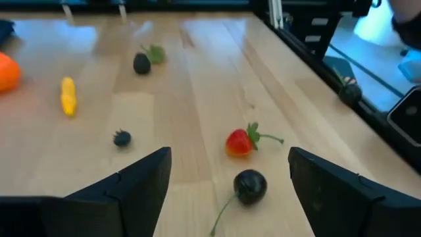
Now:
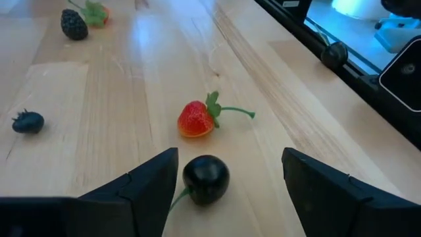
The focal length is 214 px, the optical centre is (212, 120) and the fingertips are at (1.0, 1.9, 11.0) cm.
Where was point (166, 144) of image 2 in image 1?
[217, 160]
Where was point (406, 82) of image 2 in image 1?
[411, 121]
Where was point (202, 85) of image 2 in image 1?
[241, 116]
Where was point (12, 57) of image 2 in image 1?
[100, 88]
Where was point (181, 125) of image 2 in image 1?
[228, 147]
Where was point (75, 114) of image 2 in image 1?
[150, 133]
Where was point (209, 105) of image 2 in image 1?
[250, 133]
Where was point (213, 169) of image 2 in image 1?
[255, 180]
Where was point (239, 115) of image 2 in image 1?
[272, 141]
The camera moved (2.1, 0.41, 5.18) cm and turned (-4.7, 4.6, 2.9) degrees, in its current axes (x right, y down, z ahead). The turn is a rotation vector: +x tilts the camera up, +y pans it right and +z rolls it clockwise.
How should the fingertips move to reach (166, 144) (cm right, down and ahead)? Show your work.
Match in image 1: (217, 160)
Lens distortion: small
Without the rotation = (217, 160) rotated by (4.7, -4.6, -2.9) degrees = (201, 142)
Disparity in x = 201 - 166 = 35 px
Pixels from centre = 201 - 212 = -11 px
Depth = (focal length * move right - pixels from centre * move ahead) / disparity = (214 * 2.1 - (-11) * 5.18) / 35 = (449.4 - (-56.98)) / 35 = 506.38 / 35 = 14.5 cm
Right of the camera = (x - centre x) * depth / focal length = (166 - 212) * 14.5 / 214 = -3.1 cm
Down from the camera = (y - centre y) * depth / focal length = (144 - 120) * 14.5 / 214 = 1.6 cm
Offset = (right, down, depth) - fingertips = (-3.1, 1.6, 14.5) - (1.0, 1.9, 11.0) = (-4.1, -0.3, 3.5) cm
Between the fingers? no
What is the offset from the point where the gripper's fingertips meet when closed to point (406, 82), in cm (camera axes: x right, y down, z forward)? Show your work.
Match in image 1: (411, 121)
Lens distortion: small
Without the rotation = (411, 121) rotated by (4.7, -4.6, -2.9) degrees = (381, 95)
Disparity in x = 381 - 406 = -25 px
Pixels from centre = 381 - 212 = 169 px
Depth = (focal length * move right - pixels from centre * move ahead) / disparity = (214 * 2.1 - 169 * 5.18) / (-25) = (449.4 - 875.42) / (-25) = -426.02 / (-25) = 17.0 cm
Right of the camera ≈ 15.7 cm
Down from the camera ≈ -3.1 cm
Offset = (right, down, depth) - fingertips = (15.7, -3.1, 17.0) - (1.0, 1.9, 11.0) = (14.7, -5.0, 6.0) cm
Between the fingers? no
